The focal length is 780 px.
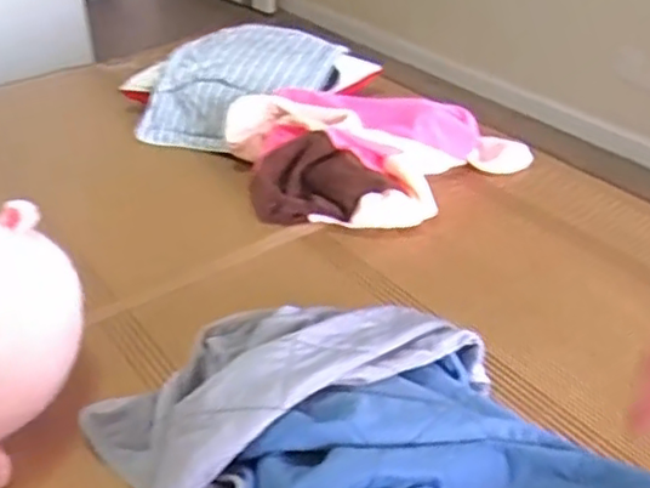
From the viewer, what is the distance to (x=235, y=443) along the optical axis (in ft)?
2.444

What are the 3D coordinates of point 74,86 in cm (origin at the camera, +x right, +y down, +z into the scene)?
(-49.4, -31.0, 155.7)

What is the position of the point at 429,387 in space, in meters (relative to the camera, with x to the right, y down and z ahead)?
(0.112, 0.153, 0.826)

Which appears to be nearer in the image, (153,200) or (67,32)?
(153,200)

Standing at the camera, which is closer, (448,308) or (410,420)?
(410,420)

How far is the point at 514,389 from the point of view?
90.3 cm

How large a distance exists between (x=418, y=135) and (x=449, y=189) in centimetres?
10.5

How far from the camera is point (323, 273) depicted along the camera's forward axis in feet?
3.628

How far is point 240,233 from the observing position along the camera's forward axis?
46.95 inches

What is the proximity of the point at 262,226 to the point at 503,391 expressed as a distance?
471 mm

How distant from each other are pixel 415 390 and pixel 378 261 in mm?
341

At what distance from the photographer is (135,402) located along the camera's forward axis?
2.781ft

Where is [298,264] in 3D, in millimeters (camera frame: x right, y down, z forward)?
(-37, 29, 1122)

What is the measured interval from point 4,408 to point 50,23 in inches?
78.76

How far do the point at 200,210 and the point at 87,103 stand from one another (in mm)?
431

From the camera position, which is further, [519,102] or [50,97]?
[519,102]

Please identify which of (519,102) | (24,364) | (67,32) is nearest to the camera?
(24,364)

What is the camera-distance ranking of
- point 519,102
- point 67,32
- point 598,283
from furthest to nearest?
point 519,102 > point 67,32 > point 598,283

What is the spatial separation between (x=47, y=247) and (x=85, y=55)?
1.938m

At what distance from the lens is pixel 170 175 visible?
4.431ft

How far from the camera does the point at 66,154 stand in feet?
4.586

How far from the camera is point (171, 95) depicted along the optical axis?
56.29 inches

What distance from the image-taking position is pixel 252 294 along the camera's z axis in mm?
1063
